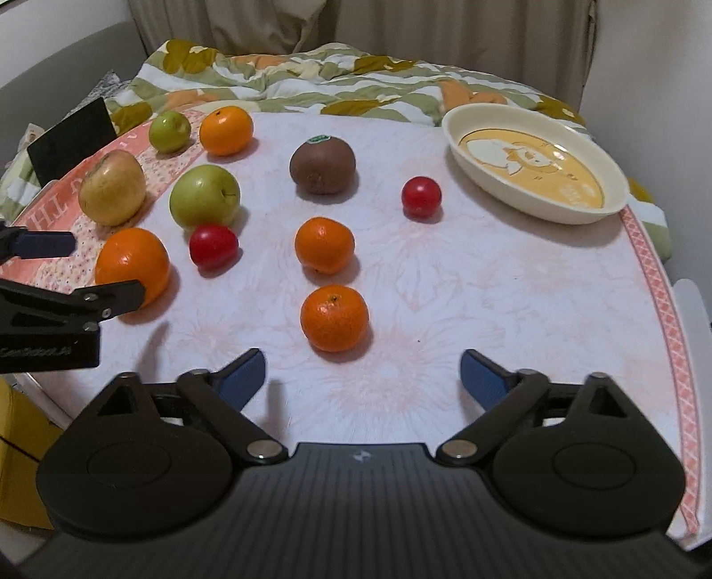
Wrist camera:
In the real world, how wide is the kiwi @ (322,167)?
A: 15.2 cm
B: 8.9 cm
C: 5.2 cm
D: 26.1 cm
=> C: 5.2 cm
Let me check the distance from the kiwi @ (322,167) to the large yellowish apple @ (112,192).
A: 40.6 cm
B: 18.6 cm
C: 27.5 cm
D: 12.6 cm
=> B: 18.6 cm
How much distance separates the camera from the kiwi @ (322,167)?
A: 14.5 cm
B: 24.3 cm
=> B: 24.3 cm
